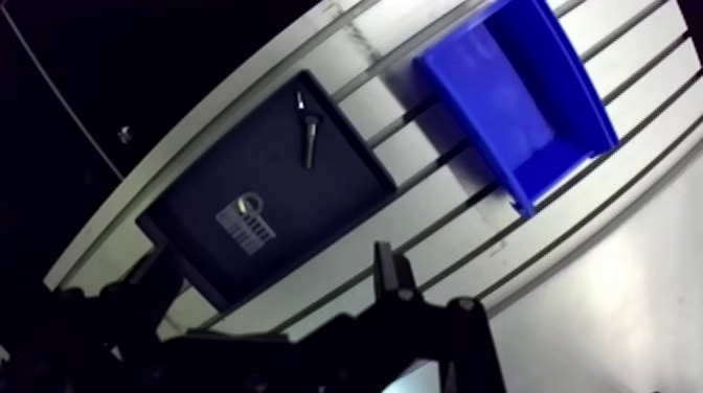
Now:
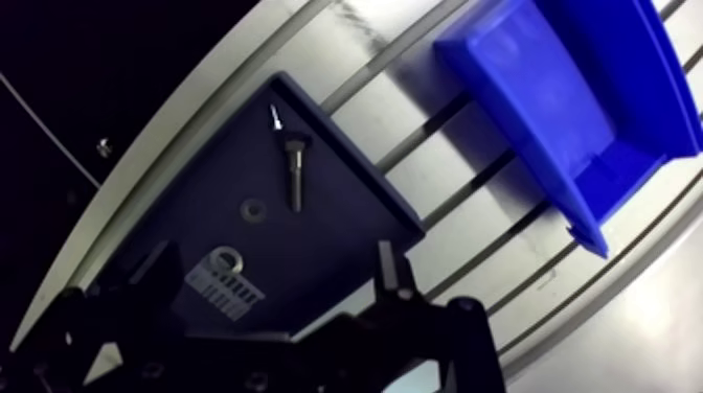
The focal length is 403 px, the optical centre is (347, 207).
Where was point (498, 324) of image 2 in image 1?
[455, 282]
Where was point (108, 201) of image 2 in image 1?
[164, 152]
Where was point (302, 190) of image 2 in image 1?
[313, 153]
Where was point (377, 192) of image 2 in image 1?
[366, 161]
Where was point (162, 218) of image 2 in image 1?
[206, 167]
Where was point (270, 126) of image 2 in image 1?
[295, 106]
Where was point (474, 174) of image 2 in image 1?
[438, 154]
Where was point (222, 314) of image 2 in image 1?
[240, 248]
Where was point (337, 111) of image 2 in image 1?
[342, 101]
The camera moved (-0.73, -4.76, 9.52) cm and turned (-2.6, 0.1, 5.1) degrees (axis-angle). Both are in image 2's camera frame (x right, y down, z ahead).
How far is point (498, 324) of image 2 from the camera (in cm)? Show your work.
Same point in image 1: (455, 282)
Lens distortion: too large to triangulate
Depth by eye ~ 30.3 cm
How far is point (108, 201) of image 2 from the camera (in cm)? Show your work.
Same point in image 1: (164, 152)
Lens distortion: too large to triangulate
Depth by eye ~ 24.6 cm
